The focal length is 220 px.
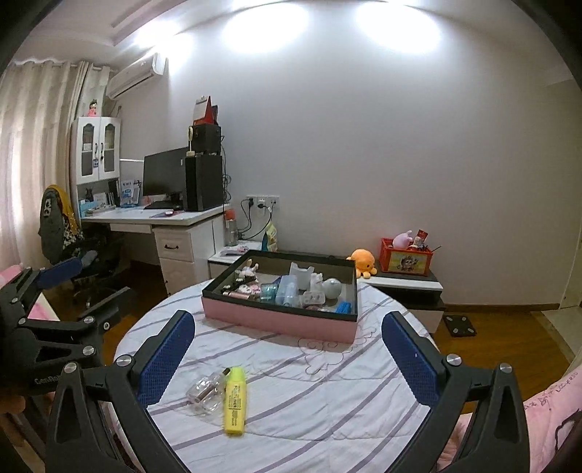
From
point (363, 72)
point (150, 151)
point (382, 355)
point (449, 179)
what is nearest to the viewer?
point (382, 355)

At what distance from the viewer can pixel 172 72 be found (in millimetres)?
1365

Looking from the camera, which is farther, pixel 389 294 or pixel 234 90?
pixel 234 90

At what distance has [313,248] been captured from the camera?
1570 mm

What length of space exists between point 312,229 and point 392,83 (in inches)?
46.93

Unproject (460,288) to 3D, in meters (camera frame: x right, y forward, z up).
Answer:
(1.387, 1.369, -0.309)

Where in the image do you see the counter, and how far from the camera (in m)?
(153, 320), 0.360 m

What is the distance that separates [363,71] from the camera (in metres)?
1.075

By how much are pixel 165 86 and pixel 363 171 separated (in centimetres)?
187.9

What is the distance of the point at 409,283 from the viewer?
1136mm

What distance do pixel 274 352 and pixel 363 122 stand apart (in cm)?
141.8

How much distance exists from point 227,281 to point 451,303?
5.866 feet

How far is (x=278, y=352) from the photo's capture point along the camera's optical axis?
0.321 metres

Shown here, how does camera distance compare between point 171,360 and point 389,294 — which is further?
point 389,294

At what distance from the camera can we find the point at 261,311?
1.183 ft

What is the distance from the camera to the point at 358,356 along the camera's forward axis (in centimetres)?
30.6

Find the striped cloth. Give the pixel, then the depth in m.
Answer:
[309,386], 0.259 m

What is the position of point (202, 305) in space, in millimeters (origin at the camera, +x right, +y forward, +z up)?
(-173, 430, -114)

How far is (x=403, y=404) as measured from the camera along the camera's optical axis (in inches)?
8.19
